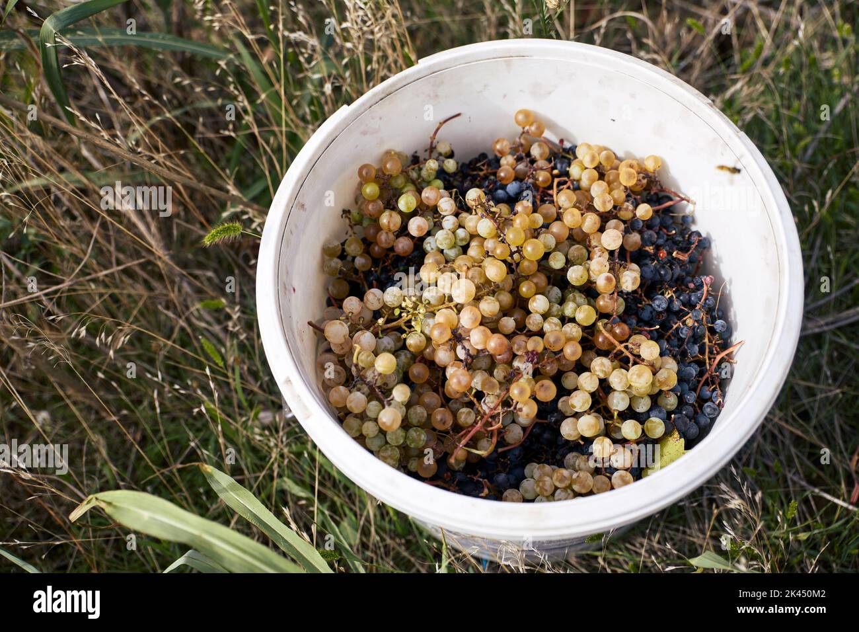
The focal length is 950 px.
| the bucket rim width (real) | 0.297 meters |
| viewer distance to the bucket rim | 0.500 meters |
